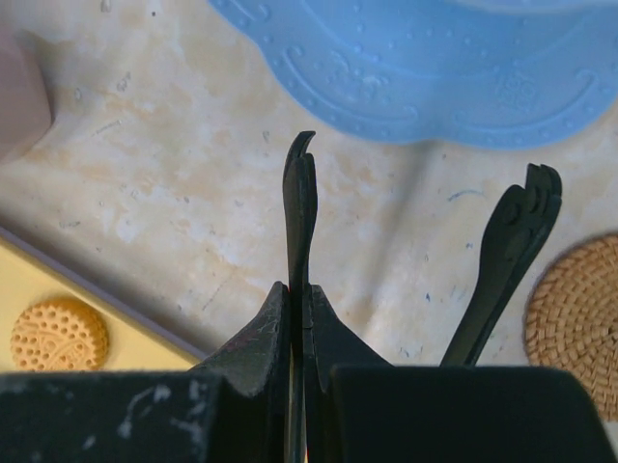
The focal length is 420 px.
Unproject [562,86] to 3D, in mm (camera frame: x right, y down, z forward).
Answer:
(122, -70, 199)

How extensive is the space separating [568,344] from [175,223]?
0.22m

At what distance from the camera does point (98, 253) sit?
23.0cm

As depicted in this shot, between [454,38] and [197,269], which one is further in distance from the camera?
[197,269]

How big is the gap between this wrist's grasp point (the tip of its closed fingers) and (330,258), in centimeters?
7.9

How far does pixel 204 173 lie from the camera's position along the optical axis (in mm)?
222

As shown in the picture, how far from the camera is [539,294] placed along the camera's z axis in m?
0.22

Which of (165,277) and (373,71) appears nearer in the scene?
(373,71)

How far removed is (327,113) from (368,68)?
0.03 m

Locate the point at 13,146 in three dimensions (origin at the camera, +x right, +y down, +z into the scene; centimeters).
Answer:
(-14.0, -4.0, 19.7)

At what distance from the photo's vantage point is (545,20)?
0.20 m

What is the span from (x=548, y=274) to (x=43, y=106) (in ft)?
0.90

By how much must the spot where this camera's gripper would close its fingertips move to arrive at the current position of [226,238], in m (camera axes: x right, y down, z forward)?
(-0.042, -0.018, 0.078)

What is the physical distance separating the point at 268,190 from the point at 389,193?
64 mm

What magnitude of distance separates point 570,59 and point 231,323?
0.724 ft

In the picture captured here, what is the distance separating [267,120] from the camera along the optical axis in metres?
0.22

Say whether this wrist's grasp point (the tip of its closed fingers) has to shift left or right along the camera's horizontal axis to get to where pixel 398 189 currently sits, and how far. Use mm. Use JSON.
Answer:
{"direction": "right", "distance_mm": 49}

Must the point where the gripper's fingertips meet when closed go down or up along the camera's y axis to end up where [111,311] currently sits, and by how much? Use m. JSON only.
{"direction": "down", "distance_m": 0.020}

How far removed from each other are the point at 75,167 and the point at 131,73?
2.30 inches

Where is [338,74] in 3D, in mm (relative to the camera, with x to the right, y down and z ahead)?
(14, -77, 204)

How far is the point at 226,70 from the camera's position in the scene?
21.4cm

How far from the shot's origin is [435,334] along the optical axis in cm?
23.0

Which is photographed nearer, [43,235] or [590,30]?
[590,30]

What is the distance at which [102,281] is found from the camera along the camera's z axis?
232 millimetres

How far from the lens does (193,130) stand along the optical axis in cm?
21.9
